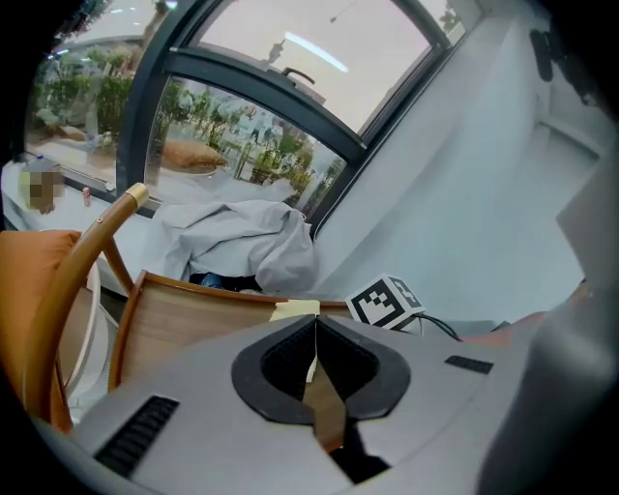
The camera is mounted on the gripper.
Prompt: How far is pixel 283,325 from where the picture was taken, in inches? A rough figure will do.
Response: Approx. 3 in.

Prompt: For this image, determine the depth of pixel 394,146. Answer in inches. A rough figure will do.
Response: Approx. 17 in.

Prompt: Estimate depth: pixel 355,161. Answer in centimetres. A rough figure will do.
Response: Approx. 57 cm.

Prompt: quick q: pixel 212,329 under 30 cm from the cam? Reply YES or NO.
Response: YES.

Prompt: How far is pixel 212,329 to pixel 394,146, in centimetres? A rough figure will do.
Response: Approx. 73 cm.

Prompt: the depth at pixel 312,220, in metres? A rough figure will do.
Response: Approx. 0.73 m.

